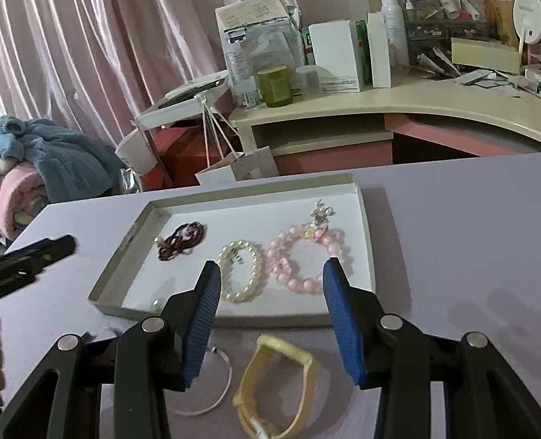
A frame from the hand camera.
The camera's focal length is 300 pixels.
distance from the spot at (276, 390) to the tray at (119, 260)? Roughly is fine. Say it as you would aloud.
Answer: Ten inches.
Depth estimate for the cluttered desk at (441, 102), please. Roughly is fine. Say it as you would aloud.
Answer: Twenty-one inches.
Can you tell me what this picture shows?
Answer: Black gripper fingers reach over a pale purple table where a shallow white tray holds several beaded bracelets, with a cluttered desk in the background.
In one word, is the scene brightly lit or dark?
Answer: Bright
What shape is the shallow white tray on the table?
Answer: Rectangular
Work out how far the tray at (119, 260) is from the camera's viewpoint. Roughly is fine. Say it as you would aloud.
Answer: Fourteen inches.
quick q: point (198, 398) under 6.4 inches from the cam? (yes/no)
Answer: No.
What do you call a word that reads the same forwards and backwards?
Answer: A word that reads the same in both directions is called a palindrome.
